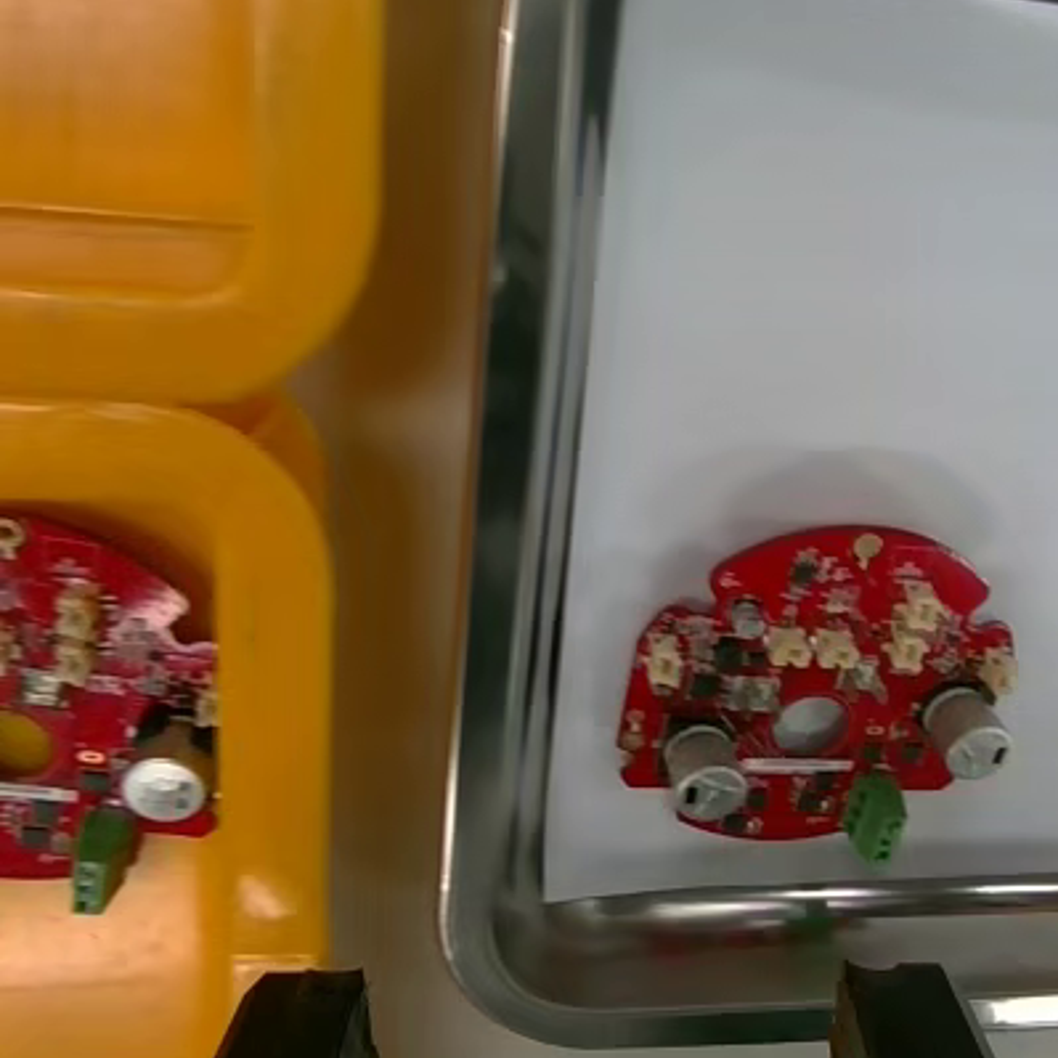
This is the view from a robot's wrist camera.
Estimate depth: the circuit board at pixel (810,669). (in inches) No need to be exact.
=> around 9 inches
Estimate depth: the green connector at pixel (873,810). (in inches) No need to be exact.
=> around 10 inches
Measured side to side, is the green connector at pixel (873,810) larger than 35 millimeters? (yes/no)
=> no
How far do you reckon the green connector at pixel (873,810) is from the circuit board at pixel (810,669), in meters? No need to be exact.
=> around 0.04 meters
